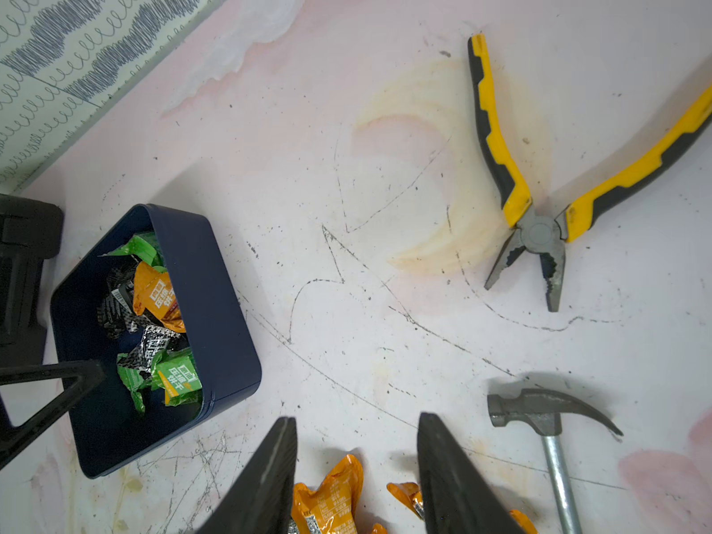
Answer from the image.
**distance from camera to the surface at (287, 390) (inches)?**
Somewhere near 10.4 in.

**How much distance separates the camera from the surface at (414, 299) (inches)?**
Around 8.8 in.

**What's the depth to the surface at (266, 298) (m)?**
0.278 m or so.

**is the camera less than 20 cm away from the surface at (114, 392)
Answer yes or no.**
No.

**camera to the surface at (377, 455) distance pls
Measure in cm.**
It's roughly 23.1 cm from the lens.

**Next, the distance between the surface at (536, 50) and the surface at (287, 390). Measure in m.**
That's roughly 0.305 m.

